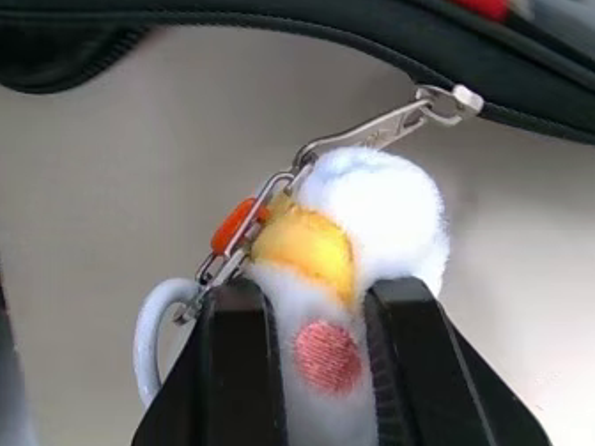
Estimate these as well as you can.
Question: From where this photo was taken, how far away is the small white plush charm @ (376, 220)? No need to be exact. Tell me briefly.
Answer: Depth: 93 mm.

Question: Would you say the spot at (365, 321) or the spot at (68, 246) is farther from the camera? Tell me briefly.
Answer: That's the spot at (68, 246).

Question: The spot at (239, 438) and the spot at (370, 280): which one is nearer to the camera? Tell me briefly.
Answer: The spot at (239, 438) is nearer the lens.

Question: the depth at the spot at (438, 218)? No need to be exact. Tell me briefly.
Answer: It's roughly 100 mm from the lens.

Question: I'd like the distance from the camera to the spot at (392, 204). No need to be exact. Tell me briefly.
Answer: 94 mm, roughly.

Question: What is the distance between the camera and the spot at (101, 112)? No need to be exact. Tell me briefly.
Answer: I'd say 152 mm.

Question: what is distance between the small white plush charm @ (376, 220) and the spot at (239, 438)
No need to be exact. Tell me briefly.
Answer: roughly 39 mm

